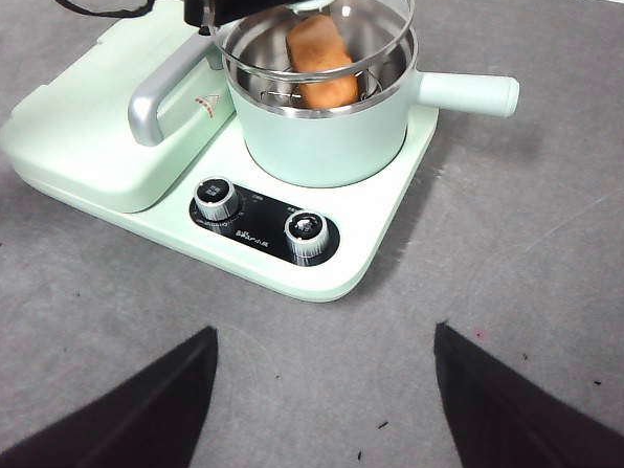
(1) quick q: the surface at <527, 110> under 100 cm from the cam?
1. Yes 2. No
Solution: 1
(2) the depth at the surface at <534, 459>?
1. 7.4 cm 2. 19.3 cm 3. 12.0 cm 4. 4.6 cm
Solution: 1
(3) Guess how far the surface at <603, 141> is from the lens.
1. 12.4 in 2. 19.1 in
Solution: 2
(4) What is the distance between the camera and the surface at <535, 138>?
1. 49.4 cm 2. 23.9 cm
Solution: 1
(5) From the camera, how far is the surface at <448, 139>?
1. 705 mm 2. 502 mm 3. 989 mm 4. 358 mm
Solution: 2
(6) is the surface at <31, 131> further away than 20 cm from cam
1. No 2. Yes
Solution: 2
